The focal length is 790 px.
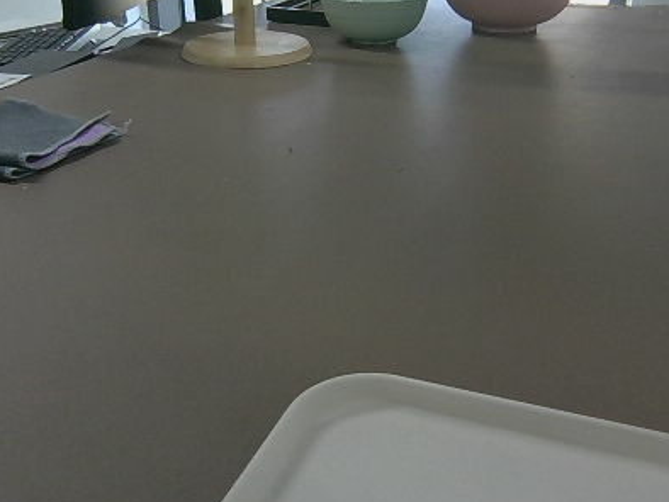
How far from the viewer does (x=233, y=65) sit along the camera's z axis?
85.7 cm

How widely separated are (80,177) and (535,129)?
36.2cm

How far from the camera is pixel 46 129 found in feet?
2.074

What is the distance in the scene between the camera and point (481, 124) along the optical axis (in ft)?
2.187

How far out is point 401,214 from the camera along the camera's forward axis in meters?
0.501

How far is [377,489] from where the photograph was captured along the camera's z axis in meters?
0.285

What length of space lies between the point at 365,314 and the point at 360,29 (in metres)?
0.612

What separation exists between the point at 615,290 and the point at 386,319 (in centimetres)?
12.4

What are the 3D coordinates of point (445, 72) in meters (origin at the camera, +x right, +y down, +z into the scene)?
(0.118, -0.190, 0.829)

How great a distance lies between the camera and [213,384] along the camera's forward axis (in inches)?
13.62

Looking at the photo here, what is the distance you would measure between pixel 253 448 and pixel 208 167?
0.314 m

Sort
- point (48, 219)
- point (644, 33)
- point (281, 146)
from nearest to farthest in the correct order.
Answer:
point (48, 219), point (281, 146), point (644, 33)

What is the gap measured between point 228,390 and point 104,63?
2.084 feet

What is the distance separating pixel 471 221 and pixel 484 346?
0.140m

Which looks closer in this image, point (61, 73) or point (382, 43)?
point (61, 73)

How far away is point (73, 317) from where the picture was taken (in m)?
0.396

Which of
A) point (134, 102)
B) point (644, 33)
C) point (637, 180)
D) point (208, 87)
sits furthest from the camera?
point (644, 33)

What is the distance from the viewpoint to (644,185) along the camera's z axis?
0.539m

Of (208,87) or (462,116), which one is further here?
(208,87)

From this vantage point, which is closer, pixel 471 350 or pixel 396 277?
pixel 471 350

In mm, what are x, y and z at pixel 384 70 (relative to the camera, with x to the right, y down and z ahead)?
(54, -194, 840)

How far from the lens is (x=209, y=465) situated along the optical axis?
30.1 centimetres

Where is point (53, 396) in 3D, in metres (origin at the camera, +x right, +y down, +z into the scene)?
(-0.119, 0.062, 0.341)
